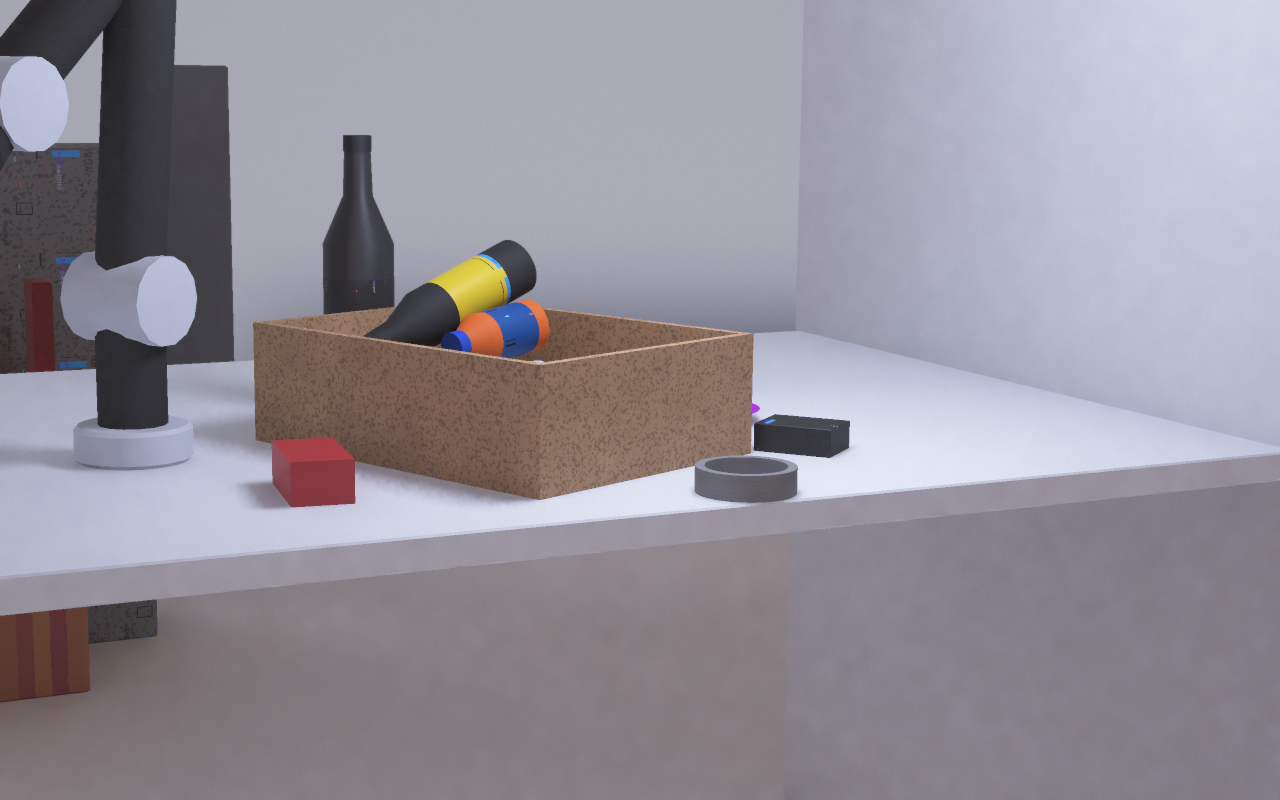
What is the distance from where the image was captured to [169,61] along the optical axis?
1.84m

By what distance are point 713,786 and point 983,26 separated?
1.26 meters

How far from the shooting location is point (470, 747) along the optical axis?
3.21 metres

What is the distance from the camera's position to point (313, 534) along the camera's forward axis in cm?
160.1

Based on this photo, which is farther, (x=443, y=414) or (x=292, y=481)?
(x=443, y=414)

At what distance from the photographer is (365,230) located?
6.866 ft

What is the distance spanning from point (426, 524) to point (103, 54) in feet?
1.86

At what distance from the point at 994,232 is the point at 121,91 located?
1.11 meters

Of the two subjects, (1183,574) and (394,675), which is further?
(394,675)

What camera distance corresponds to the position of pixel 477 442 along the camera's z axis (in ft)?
5.84

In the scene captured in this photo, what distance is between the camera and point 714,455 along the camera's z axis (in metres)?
1.92

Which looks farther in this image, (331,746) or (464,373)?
(331,746)

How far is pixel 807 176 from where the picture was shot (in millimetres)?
2836

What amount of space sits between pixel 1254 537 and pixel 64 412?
4.183ft

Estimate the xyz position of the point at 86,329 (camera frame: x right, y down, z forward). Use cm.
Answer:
(-52.0, -6.6, 185.6)

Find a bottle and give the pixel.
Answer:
[460,295]

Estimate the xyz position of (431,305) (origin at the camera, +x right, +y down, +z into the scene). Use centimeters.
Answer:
(-20.7, -9.4, 196.1)

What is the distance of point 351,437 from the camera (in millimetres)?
1897
